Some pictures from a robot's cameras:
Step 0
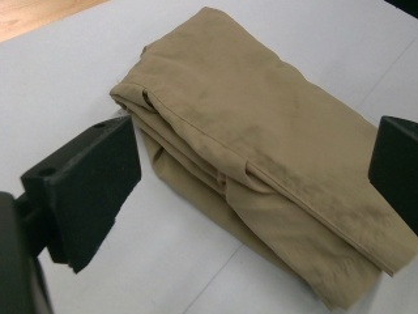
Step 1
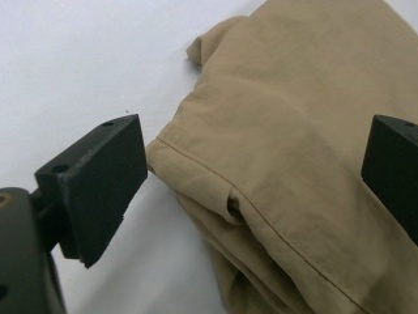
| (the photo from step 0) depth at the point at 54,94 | 0.267 m. |
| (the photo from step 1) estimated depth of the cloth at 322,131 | 0.101 m. |
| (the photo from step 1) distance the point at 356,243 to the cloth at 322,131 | 0.040 m. |
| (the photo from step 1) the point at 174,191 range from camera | 0.139 m. |
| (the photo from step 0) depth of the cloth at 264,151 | 0.180 m. |
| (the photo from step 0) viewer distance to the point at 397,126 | 0.080 m. |
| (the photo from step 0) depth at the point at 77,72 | 0.283 m. |
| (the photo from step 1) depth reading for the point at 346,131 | 0.104 m. |
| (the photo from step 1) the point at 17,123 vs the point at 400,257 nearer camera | The point at 400,257. |
